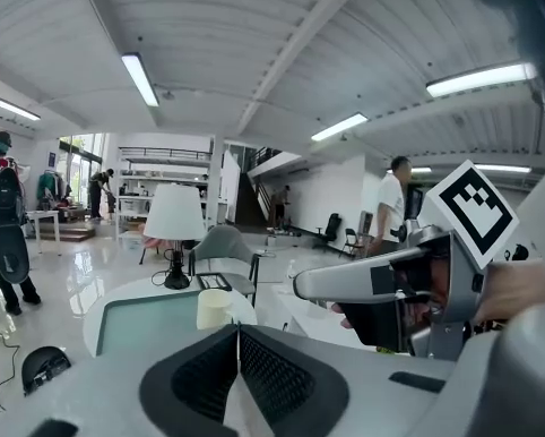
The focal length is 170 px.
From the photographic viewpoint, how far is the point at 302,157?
193.20 inches

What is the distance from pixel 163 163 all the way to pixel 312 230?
15.581 feet

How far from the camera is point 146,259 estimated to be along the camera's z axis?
216.8cm

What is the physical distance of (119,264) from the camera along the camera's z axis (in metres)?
1.817

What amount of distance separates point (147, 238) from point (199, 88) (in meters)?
2.570

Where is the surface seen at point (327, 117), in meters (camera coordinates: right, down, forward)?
(1.111, -1.968, 3.181)

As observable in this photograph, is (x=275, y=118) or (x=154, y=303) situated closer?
(x=154, y=303)

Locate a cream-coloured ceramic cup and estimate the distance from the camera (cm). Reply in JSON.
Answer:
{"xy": [215, 308], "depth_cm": 31.6}

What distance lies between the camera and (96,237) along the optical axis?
8.812 ft

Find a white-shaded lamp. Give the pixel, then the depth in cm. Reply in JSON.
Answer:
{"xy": [174, 213], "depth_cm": 45.7}

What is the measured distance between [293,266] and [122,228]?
3.691 meters

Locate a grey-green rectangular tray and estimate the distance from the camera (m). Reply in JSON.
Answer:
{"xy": [148, 322], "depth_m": 0.310}

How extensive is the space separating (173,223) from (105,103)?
12.819 feet

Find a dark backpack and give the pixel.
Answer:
[6, 238]

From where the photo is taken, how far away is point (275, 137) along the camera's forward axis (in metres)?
4.341

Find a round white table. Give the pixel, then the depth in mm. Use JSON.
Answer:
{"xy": [92, 328], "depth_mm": 204}

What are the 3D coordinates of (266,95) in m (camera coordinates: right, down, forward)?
(-0.027, -1.965, 2.507)

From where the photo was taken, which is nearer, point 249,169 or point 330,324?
point 330,324

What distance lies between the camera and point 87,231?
246.9cm

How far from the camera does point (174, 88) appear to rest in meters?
2.105

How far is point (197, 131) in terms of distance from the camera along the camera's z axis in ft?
11.739

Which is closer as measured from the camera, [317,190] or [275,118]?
[275,118]
